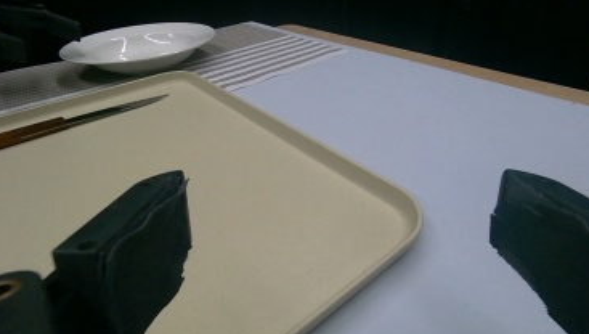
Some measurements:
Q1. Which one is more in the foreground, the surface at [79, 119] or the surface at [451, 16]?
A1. The surface at [79, 119].

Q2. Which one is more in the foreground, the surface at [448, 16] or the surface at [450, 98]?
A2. The surface at [450, 98].

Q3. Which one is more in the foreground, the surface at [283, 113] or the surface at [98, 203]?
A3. The surface at [98, 203].

